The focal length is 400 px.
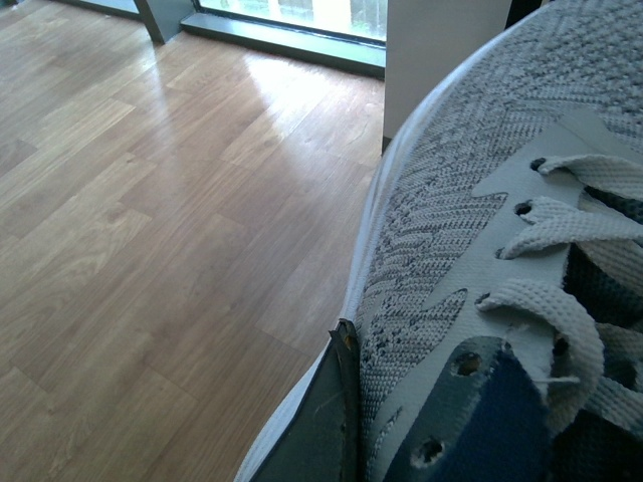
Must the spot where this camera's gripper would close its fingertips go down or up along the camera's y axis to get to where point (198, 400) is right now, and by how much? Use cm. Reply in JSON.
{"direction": "down", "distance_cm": 23.5}

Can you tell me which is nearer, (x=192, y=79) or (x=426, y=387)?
(x=426, y=387)

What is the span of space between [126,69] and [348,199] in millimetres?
980

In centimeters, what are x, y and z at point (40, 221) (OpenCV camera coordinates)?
(-67.6, -5.9, 95.6)

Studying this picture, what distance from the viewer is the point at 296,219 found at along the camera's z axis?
0.890 m

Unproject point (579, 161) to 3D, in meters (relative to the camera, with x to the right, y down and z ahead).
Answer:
(0.057, -0.019, 0.088)

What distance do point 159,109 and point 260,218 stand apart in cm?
56.4

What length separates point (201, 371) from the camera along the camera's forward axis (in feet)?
2.265

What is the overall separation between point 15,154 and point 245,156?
667 millimetres

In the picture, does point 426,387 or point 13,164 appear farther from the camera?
point 13,164

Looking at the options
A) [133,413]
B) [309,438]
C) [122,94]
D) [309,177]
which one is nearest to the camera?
[309,438]

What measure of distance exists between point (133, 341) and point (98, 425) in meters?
0.146

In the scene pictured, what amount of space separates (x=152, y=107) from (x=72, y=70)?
1.454 feet

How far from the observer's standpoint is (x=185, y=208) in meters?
0.938

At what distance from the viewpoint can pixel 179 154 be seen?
105.6 cm

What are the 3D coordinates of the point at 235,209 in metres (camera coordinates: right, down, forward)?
(-0.198, -0.084, 0.924)

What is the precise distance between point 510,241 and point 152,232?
923 mm

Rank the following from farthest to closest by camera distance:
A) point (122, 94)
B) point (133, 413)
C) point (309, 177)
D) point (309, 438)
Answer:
point (122, 94) > point (309, 177) > point (133, 413) > point (309, 438)

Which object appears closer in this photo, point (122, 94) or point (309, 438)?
point (309, 438)

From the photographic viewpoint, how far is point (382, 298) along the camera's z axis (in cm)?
9.2

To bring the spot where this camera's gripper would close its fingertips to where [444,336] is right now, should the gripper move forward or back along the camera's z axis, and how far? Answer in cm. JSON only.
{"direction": "back", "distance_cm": 2.7}

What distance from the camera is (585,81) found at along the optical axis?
0.111 meters

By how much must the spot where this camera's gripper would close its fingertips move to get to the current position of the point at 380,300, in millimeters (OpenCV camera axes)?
(5, -9, -9)

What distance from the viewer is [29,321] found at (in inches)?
31.02

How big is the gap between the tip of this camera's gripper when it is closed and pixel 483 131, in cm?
6.4

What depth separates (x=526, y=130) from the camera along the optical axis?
0.104 m

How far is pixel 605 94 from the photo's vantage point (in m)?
0.106
